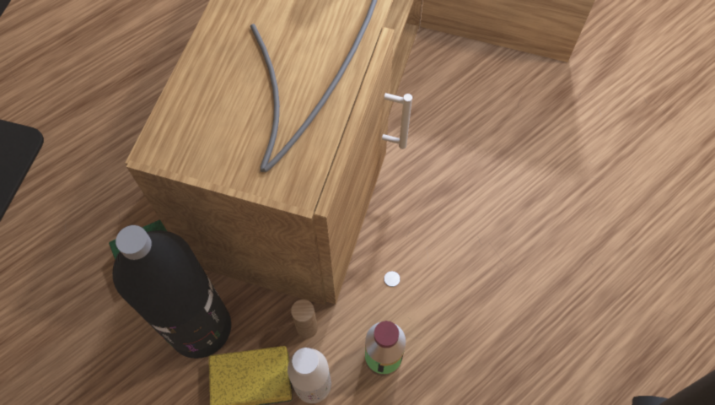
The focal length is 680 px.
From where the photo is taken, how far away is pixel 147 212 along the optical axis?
3.337 feet

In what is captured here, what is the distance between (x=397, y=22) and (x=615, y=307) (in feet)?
1.67

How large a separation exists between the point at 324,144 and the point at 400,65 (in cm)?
44.2

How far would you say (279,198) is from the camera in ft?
2.30

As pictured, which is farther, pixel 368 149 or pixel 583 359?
pixel 583 359

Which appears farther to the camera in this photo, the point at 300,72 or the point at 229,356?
the point at 229,356

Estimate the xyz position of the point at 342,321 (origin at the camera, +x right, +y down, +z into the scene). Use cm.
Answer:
(-2.1, 16.6, 94.2)

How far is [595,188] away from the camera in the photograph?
40.61 inches

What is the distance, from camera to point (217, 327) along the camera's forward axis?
34.25 inches

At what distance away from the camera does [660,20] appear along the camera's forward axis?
1.17 meters

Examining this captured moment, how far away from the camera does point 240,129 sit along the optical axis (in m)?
0.74

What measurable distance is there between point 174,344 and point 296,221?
11.00 inches

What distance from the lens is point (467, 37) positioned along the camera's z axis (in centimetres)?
115.4

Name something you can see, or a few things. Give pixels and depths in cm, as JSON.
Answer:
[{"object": "bottle", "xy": [384, 348], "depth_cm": 81.2}, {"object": "cylinder", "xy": [304, 318], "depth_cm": 85.8}]

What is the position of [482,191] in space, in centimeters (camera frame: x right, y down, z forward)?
(19.0, -1.7, 103.0)

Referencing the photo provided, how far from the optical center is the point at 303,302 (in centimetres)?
86.8

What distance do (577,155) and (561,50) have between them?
18.5cm

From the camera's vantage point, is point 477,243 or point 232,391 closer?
point 232,391
